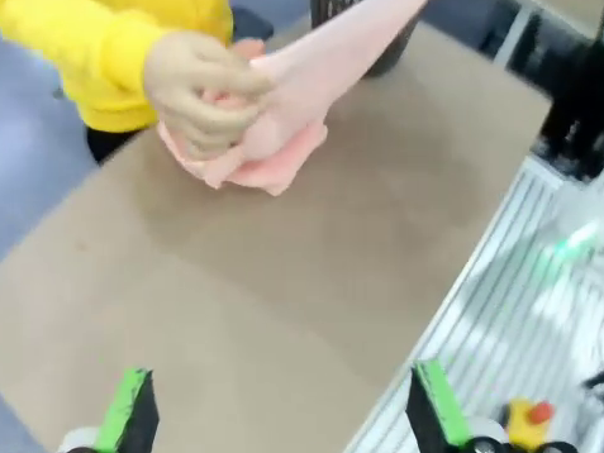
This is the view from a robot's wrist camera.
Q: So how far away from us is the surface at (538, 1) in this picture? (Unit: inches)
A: about 57.8 in
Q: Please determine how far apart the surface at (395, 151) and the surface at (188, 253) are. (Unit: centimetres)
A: about 41.7 cm
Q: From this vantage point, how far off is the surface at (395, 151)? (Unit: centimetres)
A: about 83.1 cm
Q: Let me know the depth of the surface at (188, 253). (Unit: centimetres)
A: about 68.9 cm
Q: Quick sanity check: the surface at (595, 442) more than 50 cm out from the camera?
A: yes
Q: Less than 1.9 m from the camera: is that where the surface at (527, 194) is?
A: yes
